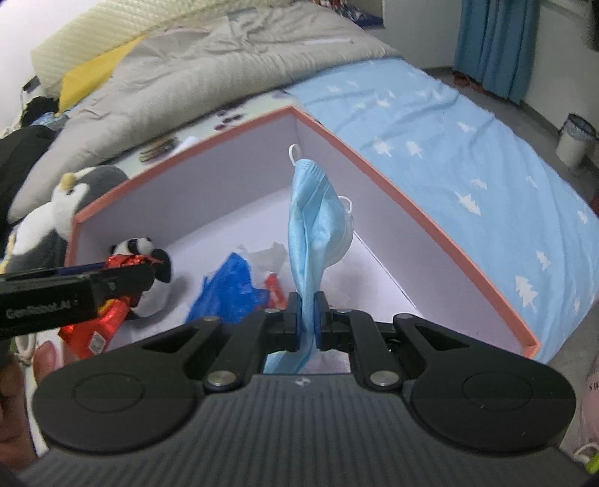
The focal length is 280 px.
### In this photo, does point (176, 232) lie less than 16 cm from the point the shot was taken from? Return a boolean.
false

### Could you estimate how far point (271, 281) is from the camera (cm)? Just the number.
25.2

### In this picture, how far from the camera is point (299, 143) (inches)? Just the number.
13.7

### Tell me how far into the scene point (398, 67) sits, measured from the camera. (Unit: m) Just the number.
0.632

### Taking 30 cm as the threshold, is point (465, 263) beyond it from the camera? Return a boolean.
false

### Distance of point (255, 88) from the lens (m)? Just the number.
0.569

